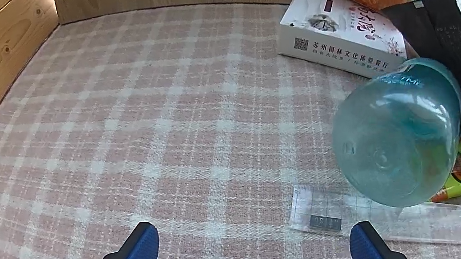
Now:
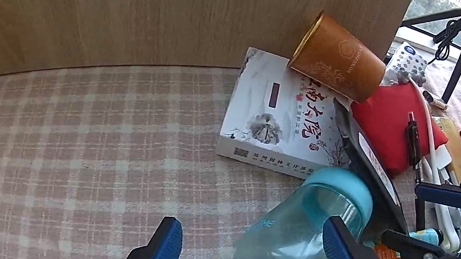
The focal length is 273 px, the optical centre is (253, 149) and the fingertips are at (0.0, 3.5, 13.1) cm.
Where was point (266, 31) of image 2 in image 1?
out of view
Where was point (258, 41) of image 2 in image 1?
out of view
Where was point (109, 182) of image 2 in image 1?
[170, 73]
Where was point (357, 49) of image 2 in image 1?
out of view
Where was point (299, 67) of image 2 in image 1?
out of view
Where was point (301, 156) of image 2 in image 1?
[359, 41]
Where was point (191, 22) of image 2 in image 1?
out of view
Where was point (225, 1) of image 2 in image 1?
out of view
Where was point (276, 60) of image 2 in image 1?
out of view
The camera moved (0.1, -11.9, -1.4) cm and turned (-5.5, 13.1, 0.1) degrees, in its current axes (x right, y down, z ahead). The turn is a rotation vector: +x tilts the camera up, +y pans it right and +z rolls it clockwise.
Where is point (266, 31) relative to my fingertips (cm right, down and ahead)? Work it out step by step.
In image 1: out of view, so can't triangulate
Estimated depth: about 27.6 cm
Right of the camera: about 1.4 cm
Down from the camera: about -12.8 cm
From the fingertips = (right, down, depth) - fingertips = (1.4, -12.8, 27.6) - (0.0, 3.5, 13.1) = (1.4, -16.3, 14.5) cm
Between the fingers? no
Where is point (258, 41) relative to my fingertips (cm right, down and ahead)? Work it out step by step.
In image 1: out of view, so can't triangulate
Estimated depth: about 28.5 cm
Right of the camera: about 0.5 cm
Down from the camera: about -12.0 cm
From the fingertips = (right, down, depth) - fingertips = (0.5, -12.0, 28.5) - (0.0, 3.5, 13.1) = (0.5, -15.5, 15.4) cm
Between the fingers? no
